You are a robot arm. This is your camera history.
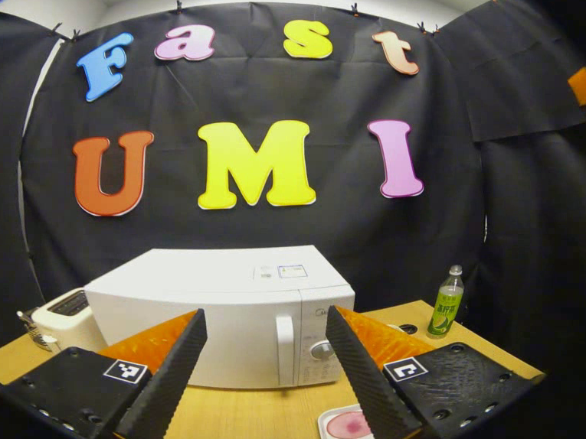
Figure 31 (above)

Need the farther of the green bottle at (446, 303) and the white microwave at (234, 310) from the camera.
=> the green bottle
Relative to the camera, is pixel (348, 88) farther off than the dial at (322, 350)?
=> yes
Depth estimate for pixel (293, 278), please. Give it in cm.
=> about 34cm
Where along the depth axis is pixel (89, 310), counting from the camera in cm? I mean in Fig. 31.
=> about 30cm
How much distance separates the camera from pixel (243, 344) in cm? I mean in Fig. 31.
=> about 29cm
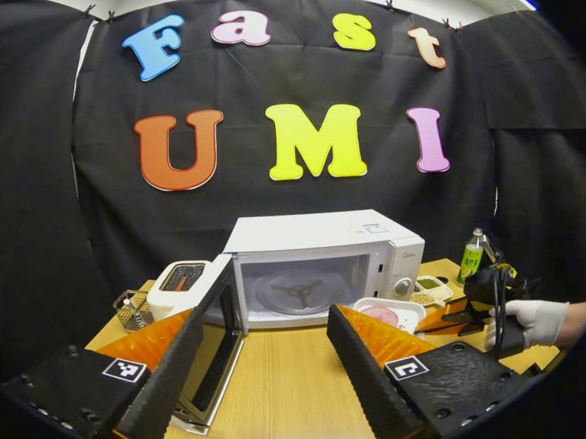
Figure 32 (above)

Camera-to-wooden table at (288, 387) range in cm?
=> about 34cm
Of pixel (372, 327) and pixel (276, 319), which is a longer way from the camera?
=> pixel (276, 319)
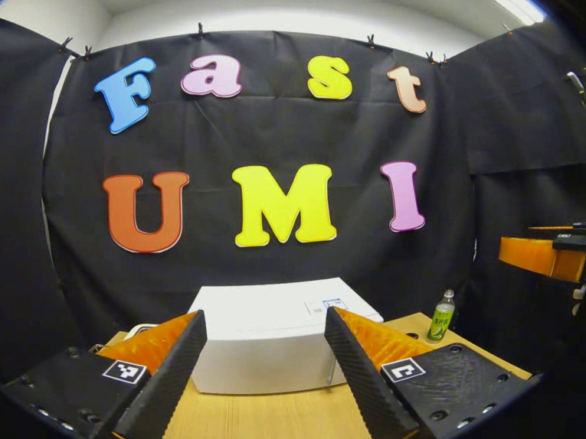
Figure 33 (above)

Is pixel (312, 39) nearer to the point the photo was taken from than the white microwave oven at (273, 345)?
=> no
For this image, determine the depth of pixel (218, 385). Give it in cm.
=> about 38cm
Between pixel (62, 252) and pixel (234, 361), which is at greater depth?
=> pixel (62, 252)
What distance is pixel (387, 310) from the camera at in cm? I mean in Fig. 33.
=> about 87cm
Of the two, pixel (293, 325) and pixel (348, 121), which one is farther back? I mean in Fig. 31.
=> pixel (348, 121)
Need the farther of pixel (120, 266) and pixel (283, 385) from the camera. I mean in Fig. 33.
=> pixel (120, 266)
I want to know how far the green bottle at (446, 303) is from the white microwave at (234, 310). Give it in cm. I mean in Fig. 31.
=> about 42cm
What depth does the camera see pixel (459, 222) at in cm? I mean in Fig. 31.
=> about 74cm
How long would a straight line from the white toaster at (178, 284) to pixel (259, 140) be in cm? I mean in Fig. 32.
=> about 55cm
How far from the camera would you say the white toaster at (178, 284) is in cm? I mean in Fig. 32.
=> about 44cm
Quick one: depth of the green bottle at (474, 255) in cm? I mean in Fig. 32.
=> about 55cm
